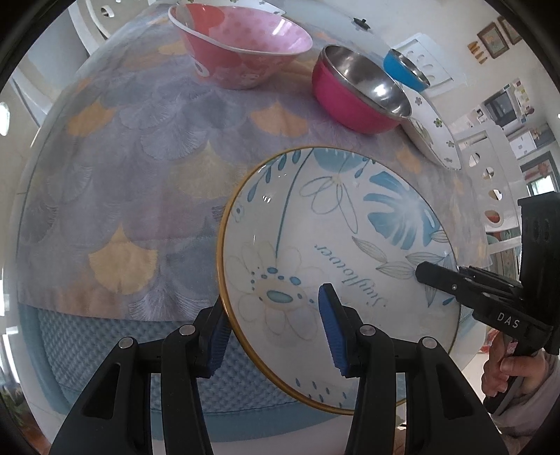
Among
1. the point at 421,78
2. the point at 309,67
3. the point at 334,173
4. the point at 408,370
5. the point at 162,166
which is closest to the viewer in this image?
the point at 408,370

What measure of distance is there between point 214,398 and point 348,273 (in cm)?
13.0

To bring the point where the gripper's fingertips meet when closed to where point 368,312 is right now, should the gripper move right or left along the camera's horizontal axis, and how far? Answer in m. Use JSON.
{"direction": "right", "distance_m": 0.066}

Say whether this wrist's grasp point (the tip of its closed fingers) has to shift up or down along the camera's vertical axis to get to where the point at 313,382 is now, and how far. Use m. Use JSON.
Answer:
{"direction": "down", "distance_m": 0.050}

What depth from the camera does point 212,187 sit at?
141 millimetres

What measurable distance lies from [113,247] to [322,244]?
143mm

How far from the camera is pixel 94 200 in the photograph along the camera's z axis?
109mm

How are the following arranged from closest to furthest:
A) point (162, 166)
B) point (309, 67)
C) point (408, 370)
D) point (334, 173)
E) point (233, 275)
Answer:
point (408, 370) → point (233, 275) → point (162, 166) → point (334, 173) → point (309, 67)

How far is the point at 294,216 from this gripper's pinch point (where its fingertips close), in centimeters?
5.1

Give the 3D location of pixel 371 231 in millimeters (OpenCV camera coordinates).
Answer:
(75, -1, 161)

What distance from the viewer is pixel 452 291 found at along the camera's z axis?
0.129 m

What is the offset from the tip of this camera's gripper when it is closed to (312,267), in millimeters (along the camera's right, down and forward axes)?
(24, -12, 13)

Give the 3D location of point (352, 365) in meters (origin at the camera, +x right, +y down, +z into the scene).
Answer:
(0.028, 0.049, 0.065)

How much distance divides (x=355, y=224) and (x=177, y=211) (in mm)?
129

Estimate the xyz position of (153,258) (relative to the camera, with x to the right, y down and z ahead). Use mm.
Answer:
(-77, 15, 117)

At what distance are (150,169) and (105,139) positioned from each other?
0.188 feet

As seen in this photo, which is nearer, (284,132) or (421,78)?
(284,132)

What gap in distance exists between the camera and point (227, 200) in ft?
0.467

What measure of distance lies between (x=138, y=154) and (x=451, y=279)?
26.4 cm

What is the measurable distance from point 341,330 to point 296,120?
0.179 m

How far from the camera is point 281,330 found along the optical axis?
115 mm

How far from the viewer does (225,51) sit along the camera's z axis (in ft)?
0.358

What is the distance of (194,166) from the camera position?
14.0 centimetres

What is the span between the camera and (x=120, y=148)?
0.404 ft

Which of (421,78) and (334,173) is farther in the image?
(421,78)

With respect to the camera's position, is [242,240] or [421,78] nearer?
[242,240]

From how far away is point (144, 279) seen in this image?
11.2 cm
